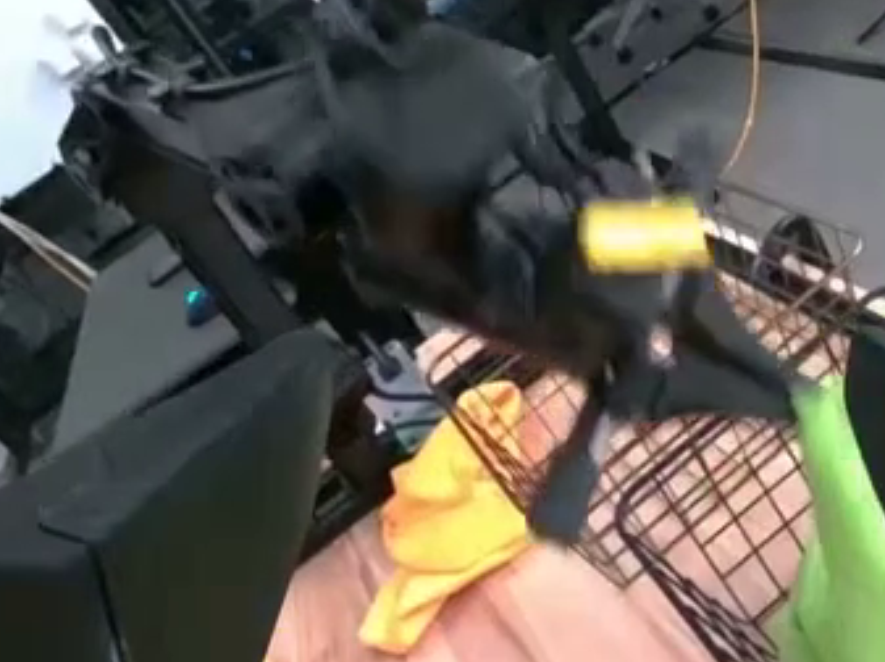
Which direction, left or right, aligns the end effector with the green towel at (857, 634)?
Right!
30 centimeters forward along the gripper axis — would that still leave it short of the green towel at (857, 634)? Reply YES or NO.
NO
